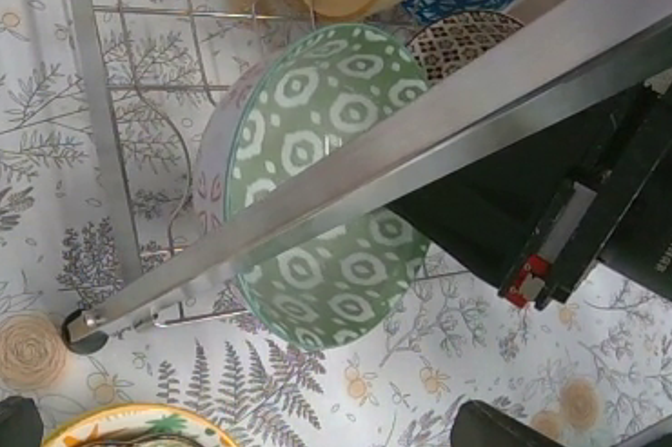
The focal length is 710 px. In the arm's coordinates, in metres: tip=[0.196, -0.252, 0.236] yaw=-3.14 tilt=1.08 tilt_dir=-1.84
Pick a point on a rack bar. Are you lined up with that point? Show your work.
Rack bar: at (534, 80)
Spot straight below the gripper: (38, 397)
Offset right in the image ~ 0.027 m
Offset up in the image ~ 0.052 m
Image right, in the arm's axes = (cos(yaw), sin(yaw)) = (cos(-3.14), sin(-3.14)) = (-1.000, -0.002)
Image up, in the arm's axes = (-sin(yaw), cos(yaw)) = (0.002, -1.000)
Move = offset right * image right + offset up * image up = 0.027 * (-1.000, -0.002) + 0.052 * (0.002, -1.000) = (-0.027, -0.052) m
Target = tip + move = (0.196, -0.252) + (-0.027, -0.052) = (0.169, -0.304) m
Length of the move = sqrt((-0.027)**2 + (-0.052)**2) = 0.059 m
Lined up (within 0.02 m)? 0.059 >= 0.02, so no
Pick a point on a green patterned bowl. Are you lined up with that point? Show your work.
Green patterned bowl: at (345, 77)
Spot straight below the gripper: (38, 397)
Offset right in the image ~ 0.084 m
Offset up in the image ~ 0.125 m
Image right, in the arm's axes = (cos(yaw), sin(yaw)) = (cos(-3.14), sin(-3.14)) = (-1.000, -0.002)
Image up, in the arm's axes = (-sin(yaw), cos(yaw)) = (0.002, -1.000)
Move = offset right * image right + offset up * image up = 0.084 * (-1.000, -0.002) + 0.125 * (0.002, -1.000) = (-0.084, -0.125) m
Target = tip + move = (0.196, -0.252) + (-0.084, -0.125) = (0.112, -0.377) m
Length of the move = sqrt((-0.084)**2 + (-0.125)**2) = 0.151 m
Lined up (within 0.02 m)? 0.151 >= 0.02, so no
